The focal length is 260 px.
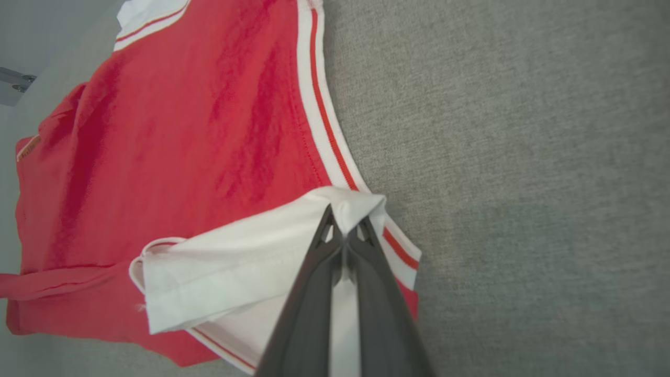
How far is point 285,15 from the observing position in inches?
5.46

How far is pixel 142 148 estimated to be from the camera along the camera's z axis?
18.1 cm

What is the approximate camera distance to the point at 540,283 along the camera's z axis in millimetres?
97

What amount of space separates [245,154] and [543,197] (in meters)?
0.139

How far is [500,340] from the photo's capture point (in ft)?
0.333

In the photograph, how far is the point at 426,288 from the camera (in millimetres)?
112

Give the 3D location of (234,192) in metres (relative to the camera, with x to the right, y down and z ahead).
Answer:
(-0.055, 0.003, 0.142)

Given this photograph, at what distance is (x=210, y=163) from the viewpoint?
15.0 cm

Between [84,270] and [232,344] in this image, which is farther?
[84,270]

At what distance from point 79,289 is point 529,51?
1.122ft

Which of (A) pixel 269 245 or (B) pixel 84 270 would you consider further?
(B) pixel 84 270

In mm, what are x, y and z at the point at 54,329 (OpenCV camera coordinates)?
(-273, 138, 232)

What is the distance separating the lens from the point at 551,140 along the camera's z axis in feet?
0.322

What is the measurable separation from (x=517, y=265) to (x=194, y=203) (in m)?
0.169

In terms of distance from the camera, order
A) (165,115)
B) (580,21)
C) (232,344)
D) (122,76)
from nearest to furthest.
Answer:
1. (580,21)
2. (232,344)
3. (165,115)
4. (122,76)

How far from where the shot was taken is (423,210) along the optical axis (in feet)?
0.373

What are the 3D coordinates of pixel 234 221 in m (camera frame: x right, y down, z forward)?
(-0.053, 0.018, 0.137)

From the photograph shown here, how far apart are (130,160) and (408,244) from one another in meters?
0.203

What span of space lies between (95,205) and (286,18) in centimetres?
21.4

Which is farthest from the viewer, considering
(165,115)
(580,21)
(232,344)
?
(165,115)

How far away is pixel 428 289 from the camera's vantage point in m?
0.112

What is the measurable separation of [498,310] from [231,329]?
0.127 m

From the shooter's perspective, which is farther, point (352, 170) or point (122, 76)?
point (122, 76)
